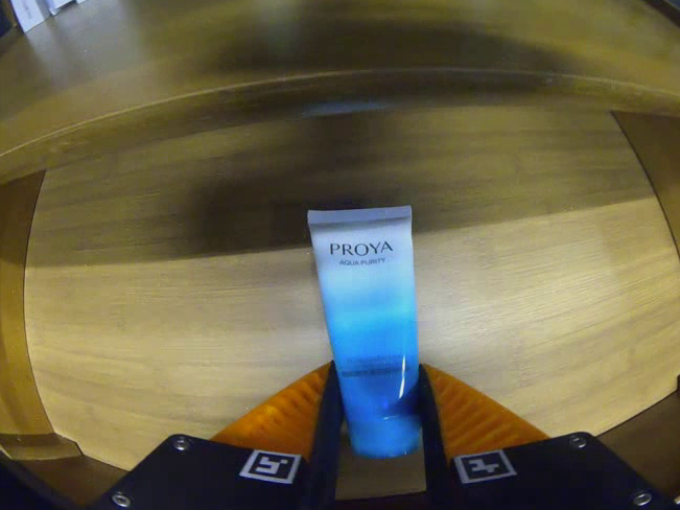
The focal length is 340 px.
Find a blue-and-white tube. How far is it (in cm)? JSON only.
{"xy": [369, 327], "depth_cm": 11.9}
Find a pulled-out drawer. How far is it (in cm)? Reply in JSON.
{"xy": [169, 327], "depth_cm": 15.2}
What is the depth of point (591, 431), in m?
0.14
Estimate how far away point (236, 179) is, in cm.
18.7
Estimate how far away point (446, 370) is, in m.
0.15
